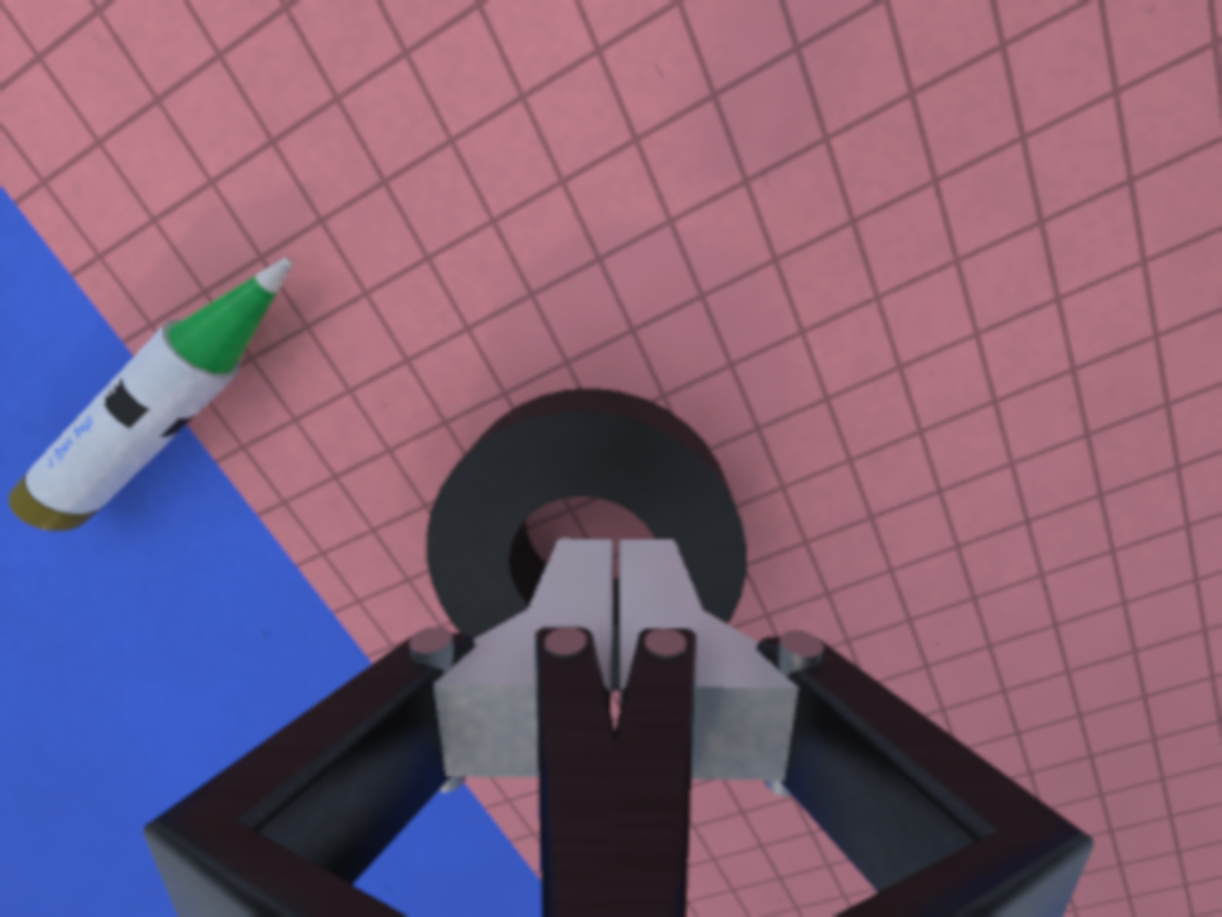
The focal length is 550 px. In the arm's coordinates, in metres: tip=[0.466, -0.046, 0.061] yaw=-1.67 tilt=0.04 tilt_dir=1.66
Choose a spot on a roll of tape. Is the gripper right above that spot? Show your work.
Roll of tape: at (578, 459)
Where the gripper would land: (623, 483)
Error right in the picture ≈ -0.008 m
Error up in the picture ≈ 0.012 m
Picture right, in the arm's axes = (cos(yaw), sin(yaw)) = (cos(-1.67), sin(-1.67)) = (-0.099, -0.995)
Picture up, in the arm's axes = (-sin(yaw), cos(yaw)) = (0.995, -0.099)
Move = error right × picture right + error up × picture up = -0.008 × (-0.099, -0.995) + 0.012 × (0.995, -0.099) = (0.013, 0.007) m
Target = tip + move = (0.466, -0.046) + (0.013, 0.007) = (0.479, -0.039) m
Distance to move = √(0.013² + 0.007²) = 0.015 m
Lined up (within 0.02 m)? 0.015 < 0.02, so yes
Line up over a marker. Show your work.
Marker: at (144, 407)
Where the gripper would land: (623, 483)
Error right in the picture ≈ -0.097 m
Error up in the picture ≈ 0.021 m
Picture right, in the arm's axes = (cos(yaw), sin(yaw)) = (cos(-1.67), sin(-1.67)) = (-0.099, -0.995)
Picture up, in the arm's axes = (-sin(yaw), cos(yaw)) = (0.995, -0.099)
Move = error right × picture right + error up × picture up = -0.097 × (-0.099, -0.995) + 0.021 × (0.995, -0.099) = (0.030, 0.094) m
Target = tip + move = (0.466, -0.046) + (0.030, 0.094) = (0.496, 0.048) m
Distance to move = √(0.030² + 0.094²) = 0.099 m
Lined up before moving (within 0.02 m)? 0.099 ≥ 0.02, so no
